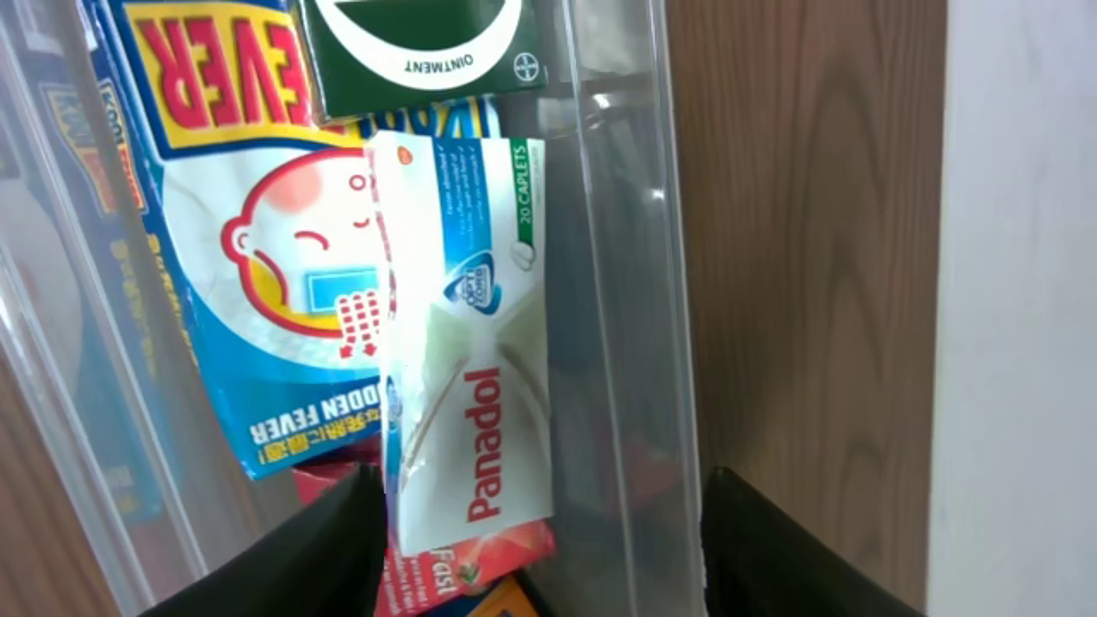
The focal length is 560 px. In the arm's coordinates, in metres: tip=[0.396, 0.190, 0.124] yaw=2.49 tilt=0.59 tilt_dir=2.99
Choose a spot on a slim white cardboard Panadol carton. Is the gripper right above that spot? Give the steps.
Slim white cardboard Panadol carton: at (465, 345)
Going straight down, the gripper lands at: (414, 394)
Gap right in the image ≈ 0.015 m
Gap up in the image ≈ 0.012 m
Image right, in the arm's axes = (cos(yaw), sin(yaw)) = (cos(2.49), sin(2.49)) = (-0.795, 0.606)
Image up, in the arm's axes = (-sin(yaw), cos(yaw)) = (-0.606, -0.795)
Move = gap right × image right + gap up × image up = 0.015 × (-0.795, 0.606) + 0.012 × (-0.606, -0.795) = (-0.019, 0.000) m
Goal = tip + move = (0.396, 0.190) + (-0.019, 0.000) = (0.377, 0.190) m
Length of the move = √((-0.019)² + 0.000²) = 0.019 m
Lined up (within 0.02 m)? 0.019 < 0.02, so yes
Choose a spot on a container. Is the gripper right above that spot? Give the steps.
Container: at (626, 257)
Going straight down, the gripper lands at: (414, 394)
Gap right in the image ≈ 0.119 m
Gap up in the image ≈ 0.030 m
Image right, in the arm's axes = (cos(yaw), sin(yaw)) = (cos(2.49), sin(2.49)) = (-0.795, 0.606)
Image up, in the arm's axes = (-sin(yaw), cos(yaw)) = (-0.606, -0.795)
Move = gap right × image right + gap up × image up = 0.119 × (-0.795, 0.606) + 0.030 × (-0.606, -0.795) = (-0.113, 0.048) m
Goal = tip + move = (0.396, 0.190) + (-0.113, 0.048) = (0.283, 0.238) m
Length of the move = √((-0.113)² + 0.048²) = 0.123 m
Lined up (within 0.02 m)? 0.123 ≥ 0.02, so no
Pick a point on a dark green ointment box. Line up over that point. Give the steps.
Dark green ointment box: at (431, 43)
Going straight down, the gripper lands at: (414, 394)
Gap right in the image ≈ 0.007 m
Gap up in the image ≈ 0.093 m
Image right, in the arm's axes = (cos(yaw), sin(yaw)) = (cos(2.49), sin(2.49)) = (-0.795, 0.606)
Image up, in the arm's axes = (-sin(yaw), cos(yaw)) = (-0.606, -0.795)
Move = gap right × image right + gap up × image up = 0.007 × (-0.795, 0.606) + 0.093 × (-0.606, -0.795) = (-0.062, -0.070) m
Goal = tip + move = (0.396, 0.190) + (-0.062, -0.070) = (0.334, 0.120) m
Length of the move = √((-0.062)² + (-0.070)²) = 0.094 m
Lined up before the move (within 0.02 m)? 0.094 ≥ 0.02, so no
